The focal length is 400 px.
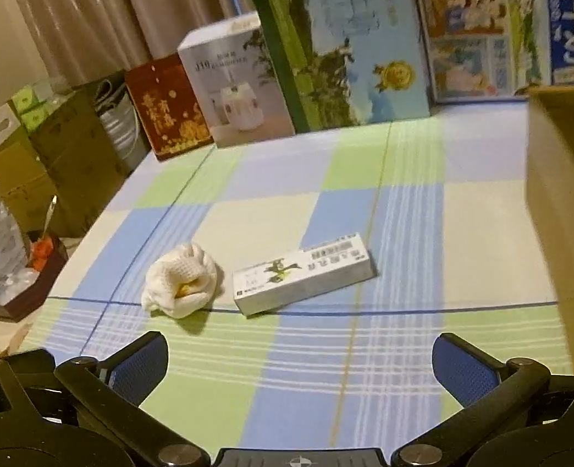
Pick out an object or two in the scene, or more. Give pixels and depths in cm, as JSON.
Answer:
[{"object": "open cardboard box", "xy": [570, 209], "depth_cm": 23.1}]

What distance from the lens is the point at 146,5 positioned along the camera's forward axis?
1346 mm

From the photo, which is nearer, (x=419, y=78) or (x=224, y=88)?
(x=419, y=78)

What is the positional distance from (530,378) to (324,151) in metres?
0.507

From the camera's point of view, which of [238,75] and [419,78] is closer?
[419,78]

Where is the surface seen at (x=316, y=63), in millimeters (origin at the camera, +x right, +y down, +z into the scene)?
(39, -232, 529)

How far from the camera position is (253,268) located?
1.263ft

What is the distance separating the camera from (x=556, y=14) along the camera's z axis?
0.412 m

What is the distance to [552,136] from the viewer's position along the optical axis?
25.2cm

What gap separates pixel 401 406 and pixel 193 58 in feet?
1.702

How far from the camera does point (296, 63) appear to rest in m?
0.535

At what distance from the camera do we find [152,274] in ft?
1.249

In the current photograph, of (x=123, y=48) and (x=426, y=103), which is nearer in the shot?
(x=426, y=103)

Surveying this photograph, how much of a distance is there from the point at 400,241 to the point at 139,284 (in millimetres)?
297

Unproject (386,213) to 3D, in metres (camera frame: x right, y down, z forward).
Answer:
(0.105, -0.021, 0.431)

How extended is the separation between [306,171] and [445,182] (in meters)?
0.181

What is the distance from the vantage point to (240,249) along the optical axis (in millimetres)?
456

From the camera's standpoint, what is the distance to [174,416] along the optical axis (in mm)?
316
